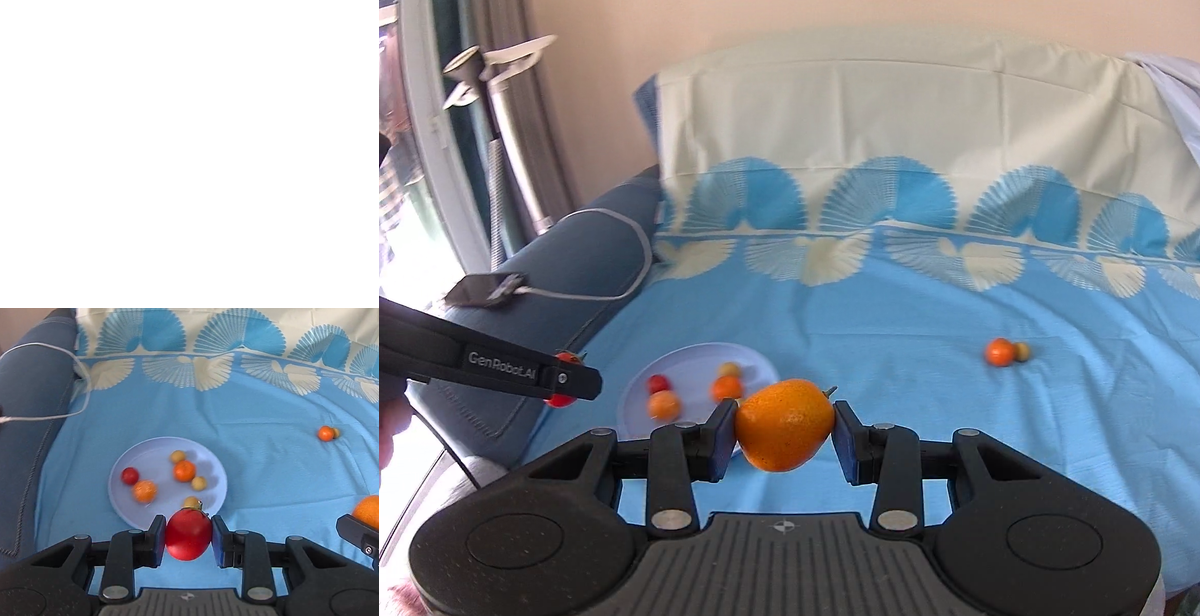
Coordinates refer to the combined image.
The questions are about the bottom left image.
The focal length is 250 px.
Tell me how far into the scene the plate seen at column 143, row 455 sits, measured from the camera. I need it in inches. 17.6 inches
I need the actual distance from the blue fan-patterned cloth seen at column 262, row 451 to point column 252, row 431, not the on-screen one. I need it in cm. 5.8 centimetres
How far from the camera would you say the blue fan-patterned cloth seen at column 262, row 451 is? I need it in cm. 48.0 centimetres
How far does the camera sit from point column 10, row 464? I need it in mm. 313 millimetres
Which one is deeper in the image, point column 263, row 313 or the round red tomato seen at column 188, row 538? point column 263, row 313
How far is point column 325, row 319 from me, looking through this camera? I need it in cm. 58.0 centimetres
